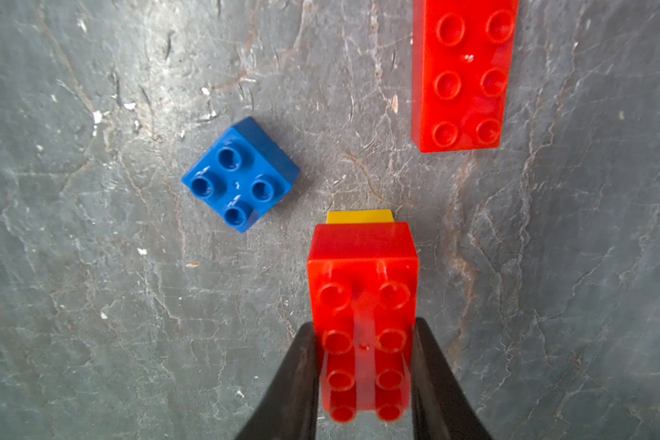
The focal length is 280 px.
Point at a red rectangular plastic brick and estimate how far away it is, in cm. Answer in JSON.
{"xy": [363, 263], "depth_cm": 7.9}
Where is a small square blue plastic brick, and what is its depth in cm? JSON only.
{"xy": [245, 174], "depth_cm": 11.0}
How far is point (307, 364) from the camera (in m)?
0.078
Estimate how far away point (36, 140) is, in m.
0.121
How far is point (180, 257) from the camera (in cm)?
14.6
